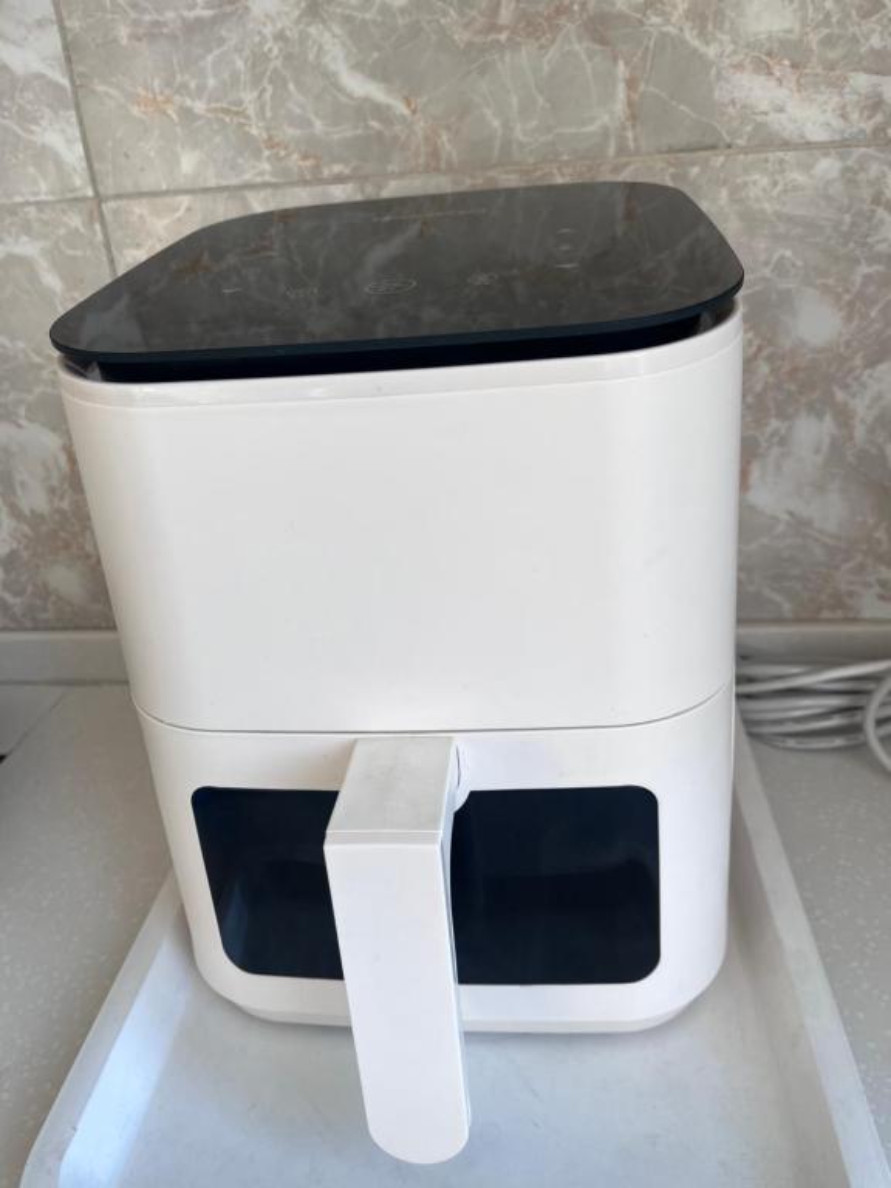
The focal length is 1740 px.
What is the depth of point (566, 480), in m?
0.565
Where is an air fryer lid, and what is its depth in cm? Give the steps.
Pixel: (413, 285)
Edges: (56, 322), (729, 248)
Apparent size = sqrt((729 - 56)**2 + (322 - 248)**2) = 677 px
True size ~ 23.9 cm
Distance from the camera = focal length * true size / apparent size = 1740 * 23.9 / 677 = 61.4 cm
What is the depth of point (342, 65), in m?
0.810
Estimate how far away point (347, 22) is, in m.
0.800
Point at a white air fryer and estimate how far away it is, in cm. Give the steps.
Pixel: (432, 608)
Edges: (401, 198), (463, 1142)
Apparent size = sqrt((463 - 401)**2 + (1142 - 198)**2) = 946 px
True size ~ 32.5 cm
Distance from the camera = focal length * true size / apparent size = 1740 * 32.5 / 946 = 59.8 cm
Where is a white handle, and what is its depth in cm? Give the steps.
Pixel: (399, 942)
Edges: (387, 738), (415, 1162)
Apparent size = sqrt((415 - 387)**2 + (1162 - 738)**2) = 425 px
True size ~ 14.2 cm
Distance from the camera = focal length * true size / apparent size = 1740 * 14.2 / 425 = 58.1 cm
